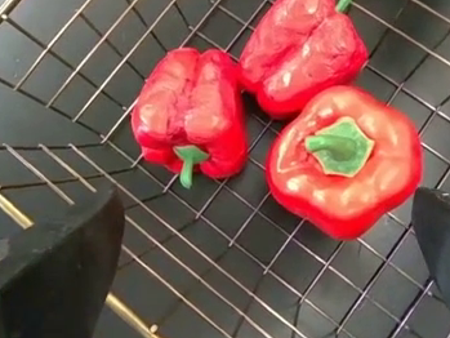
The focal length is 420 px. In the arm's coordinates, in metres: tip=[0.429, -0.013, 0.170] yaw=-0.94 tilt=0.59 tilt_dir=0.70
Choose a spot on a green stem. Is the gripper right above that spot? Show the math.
Green stem: at (342, 7)
Spot straight below the gripper: (263, 222)
Offset right in the image ≈ 0.048 m
Offset up in the image ≈ 0.120 m
Image right, in the arm's axes = (cos(yaw), sin(yaw)) = (cos(-0.94), sin(-0.94)) = (0.590, -0.808)
Image up, in the arm's axes = (-sin(yaw), cos(yaw)) = (0.808, 0.590)
Move = offset right * image right + offset up * image up = 0.048 * (0.590, -0.808) + 0.120 * (0.808, 0.590) = (0.125, 0.032) m
Goal = tip + move = (0.429, -0.013) + (0.125, 0.032) = (0.554, 0.019) m
Length of the move = sqrt(0.125^2 + 0.032^2) = 0.129 m
Lined up (within 0.02 m)? 0.129 >= 0.02, so no
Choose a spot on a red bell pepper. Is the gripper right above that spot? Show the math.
Red bell pepper: at (187, 114)
Spot straight below the gripper: (263, 222)
Offset right in the image ≈ -0.042 m
Offset up in the image ≈ 0.058 m
Image right, in the arm's axes = (cos(yaw), sin(yaw)) = (cos(-0.94), sin(-0.94)) = (0.590, -0.808)
Image up, in the arm's axes = (-sin(yaw), cos(yaw)) = (0.808, 0.590)
Move = offset right * image right + offset up * image up = -0.042 * (0.590, -0.808) + 0.058 * (0.808, 0.590) = (0.022, 0.068) m
Goal = tip + move = (0.429, -0.013) + (0.022, 0.068) = (0.451, 0.055) m
Length of the move = sqrt(0.022^2 + 0.068^2) = 0.071 m
Lined up (within 0.02 m)? 0.071 >= 0.02, so no
